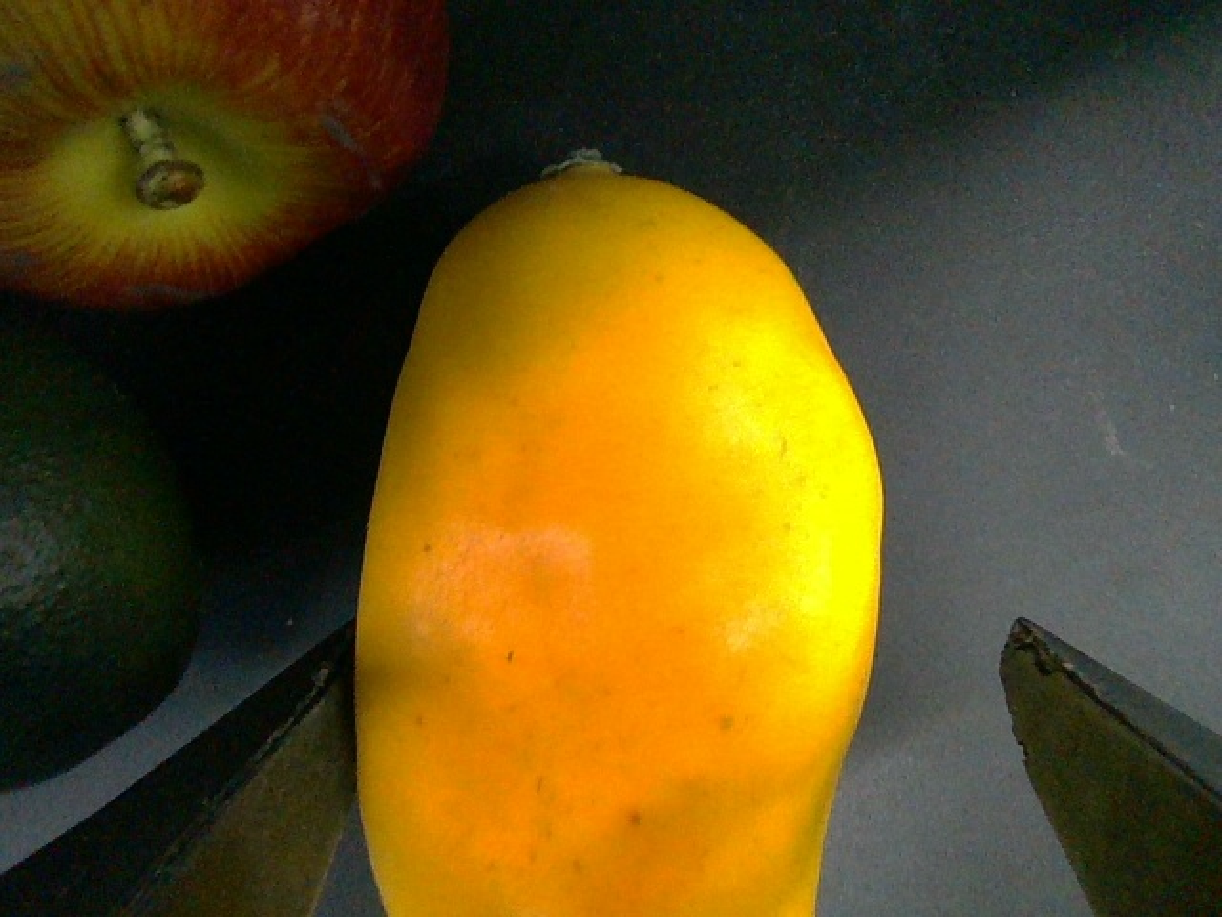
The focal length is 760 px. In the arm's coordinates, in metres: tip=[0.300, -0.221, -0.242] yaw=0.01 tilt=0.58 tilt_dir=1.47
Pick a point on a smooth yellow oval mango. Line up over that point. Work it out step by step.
Smooth yellow oval mango: pixel (613, 574)
Where the gripper would land: (671, 637)
Error right in the picture ≈ -0.010 m
Error up in the picture ≈ 0.011 m
Picture right, in the arm's axes = (cos(yaw), sin(yaw)) = (cos(0.01), sin(0.01)) = (1.000, 0.010)
Picture up, in the arm's axes = (-sin(yaw), cos(yaw)) = (-0.010, 1.000)
Move = error right × picture right + error up × picture up = -0.010 × (1.000, 0.010) + 0.011 × (-0.010, 1.000) = (-0.010, 0.011) m
Goal = tip + move = (0.300, -0.221) + (-0.010, 0.011) = (0.290, -0.210) m
Distance to move = √((-0.010)² + 0.011²) = 0.015 m
Lined up to begin with (within 0.02 m)? 0.015 < 0.02, so yes
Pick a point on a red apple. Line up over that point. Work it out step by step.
Red apple: pixel (209, 134)
Where the gripper would land: (671, 637)
Error right in the picture ≈ -0.054 m
Error up in the picture ≈ 0.057 m
Picture right, in the arm's axes = (cos(yaw), sin(yaw)) = (cos(0.01), sin(0.01)) = (1.000, 0.010)
Picture up, in the arm's axes = (-sin(yaw), cos(yaw)) = (-0.010, 1.000)
Move = error right × picture right + error up × picture up = -0.054 × (1.000, 0.010) + 0.057 × (-0.010, 1.000) = (-0.055, 0.056) m
Goal = tip + move = (0.300, -0.221) + (-0.055, 0.056) = (0.245, -0.165) m
Distance to move = √((-0.055)² + 0.056²) = 0.078 m
Lined up to begin with (within 0.02 m)? 0.078 ≥ 0.02, so no
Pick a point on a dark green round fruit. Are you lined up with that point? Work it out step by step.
Dark green round fruit: pixel (77, 554)
Where the gripper would land: (671, 637)
Error right in the picture ≈ -0.071 m
Error up in the picture ≈ 0.011 m
Picture right, in the arm's axes = (cos(yaw), sin(yaw)) = (cos(0.01), sin(0.01)) = (1.000, 0.010)
Picture up, in the arm's axes = (-sin(yaw), cos(yaw)) = (-0.010, 1.000)
Move = error right × picture right + error up × picture up = -0.071 × (1.000, 0.010) + 0.011 × (-0.010, 1.000) = (-0.071, 0.010) m
Goal = tip + move = (0.300, -0.221) + (-0.071, 0.010) = (0.229, -0.211) m
Distance to move = √((-0.071)² + 0.010²) = 0.072 m
Lined up (within 0.02 m)? 0.072 ≥ 0.02, so no
